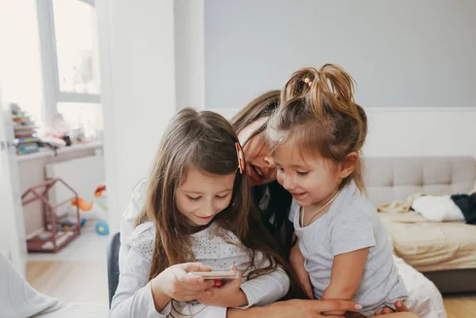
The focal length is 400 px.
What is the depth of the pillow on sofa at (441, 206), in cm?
271.3
